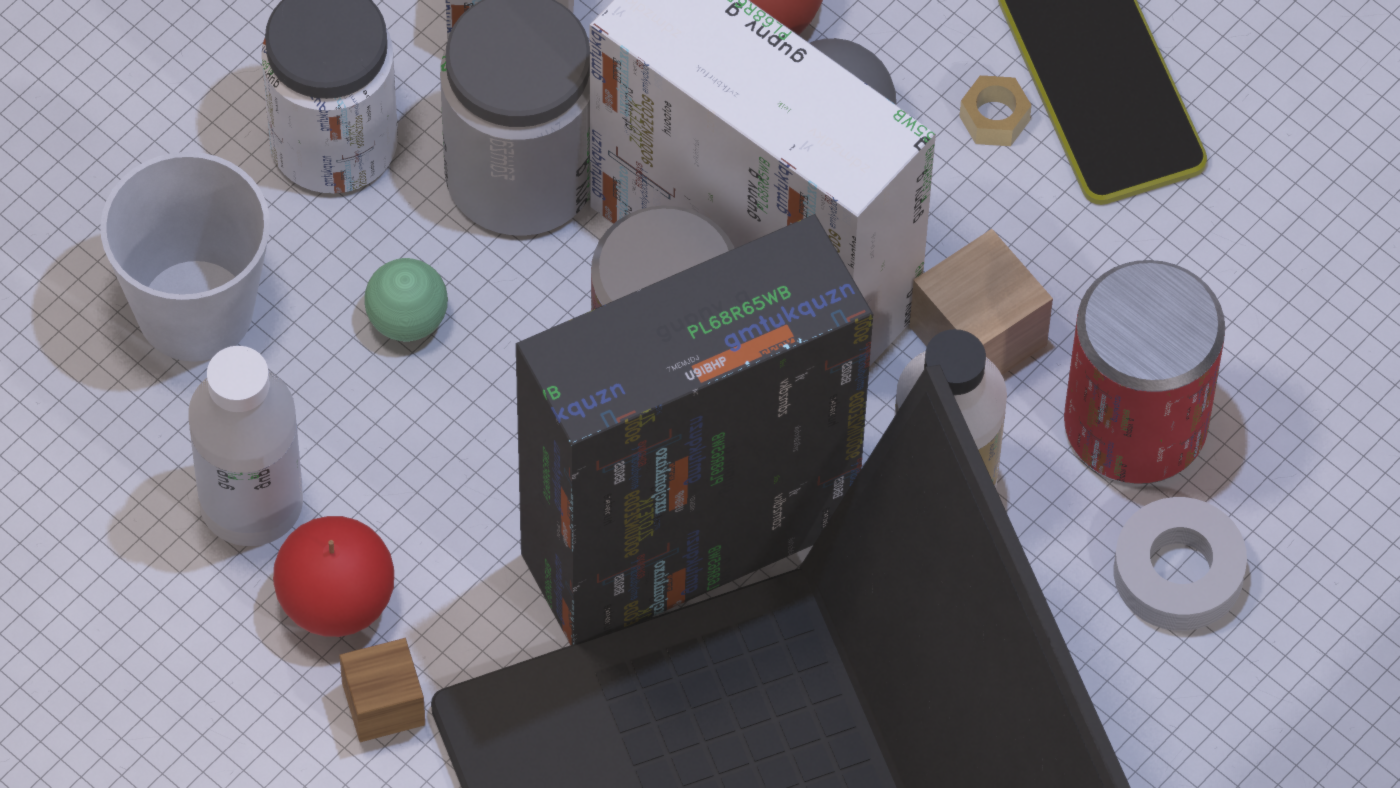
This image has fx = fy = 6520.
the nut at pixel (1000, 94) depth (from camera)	3.42 metres
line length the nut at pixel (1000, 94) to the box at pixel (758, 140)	0.26 metres
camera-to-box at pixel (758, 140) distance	3.20 metres
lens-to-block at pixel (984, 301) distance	3.31 metres
